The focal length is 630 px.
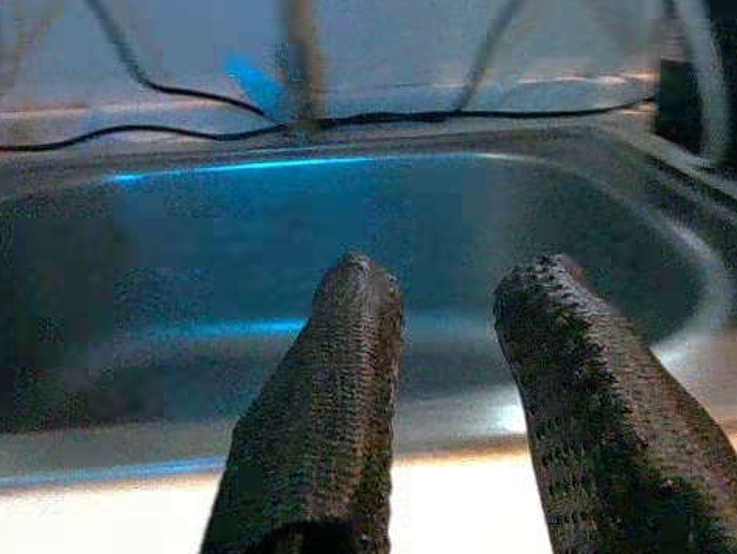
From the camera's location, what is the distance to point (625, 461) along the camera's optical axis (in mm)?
63

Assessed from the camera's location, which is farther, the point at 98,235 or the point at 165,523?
the point at 98,235

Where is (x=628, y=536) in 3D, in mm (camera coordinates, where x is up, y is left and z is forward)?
(-26, -26, 62)

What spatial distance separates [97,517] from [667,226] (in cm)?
31.2

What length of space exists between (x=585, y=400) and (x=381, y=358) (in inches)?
0.95

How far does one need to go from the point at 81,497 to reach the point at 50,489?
10 mm

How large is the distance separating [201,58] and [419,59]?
0.665 ft

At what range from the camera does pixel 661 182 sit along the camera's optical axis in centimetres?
39.8

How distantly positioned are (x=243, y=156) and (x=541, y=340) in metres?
0.484

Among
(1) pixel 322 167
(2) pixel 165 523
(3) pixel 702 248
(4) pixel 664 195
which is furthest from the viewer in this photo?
(1) pixel 322 167

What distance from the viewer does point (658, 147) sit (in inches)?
18.42

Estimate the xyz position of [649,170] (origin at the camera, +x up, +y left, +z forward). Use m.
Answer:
(0.076, -0.200, 0.425)

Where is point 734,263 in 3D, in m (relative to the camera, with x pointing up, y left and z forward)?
(0.006, -0.177, 0.287)

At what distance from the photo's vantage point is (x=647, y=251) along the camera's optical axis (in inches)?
14.10

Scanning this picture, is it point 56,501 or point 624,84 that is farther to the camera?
point 624,84

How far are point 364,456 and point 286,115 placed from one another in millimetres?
538

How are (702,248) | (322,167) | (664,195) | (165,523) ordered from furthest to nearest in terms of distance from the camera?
(322,167) > (664,195) > (702,248) > (165,523)

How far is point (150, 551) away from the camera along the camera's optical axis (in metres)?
0.156

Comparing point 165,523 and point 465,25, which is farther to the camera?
point 465,25

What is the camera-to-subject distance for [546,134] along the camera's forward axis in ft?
1.728

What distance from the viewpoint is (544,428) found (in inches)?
3.27

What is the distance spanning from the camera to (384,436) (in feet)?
0.229

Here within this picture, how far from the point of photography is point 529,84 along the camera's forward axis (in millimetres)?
584
